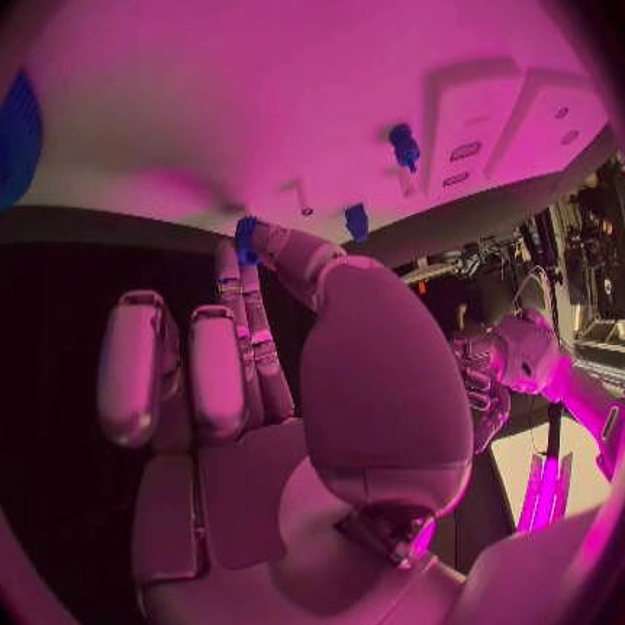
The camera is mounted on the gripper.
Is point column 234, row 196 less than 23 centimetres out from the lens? yep
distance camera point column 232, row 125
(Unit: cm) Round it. about 6 centimetres
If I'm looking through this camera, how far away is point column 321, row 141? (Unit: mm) about 84 millimetres
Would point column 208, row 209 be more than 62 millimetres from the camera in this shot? yep
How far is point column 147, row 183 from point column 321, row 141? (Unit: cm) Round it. about 9 centimetres
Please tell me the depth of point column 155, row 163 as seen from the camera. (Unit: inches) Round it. about 2 inches
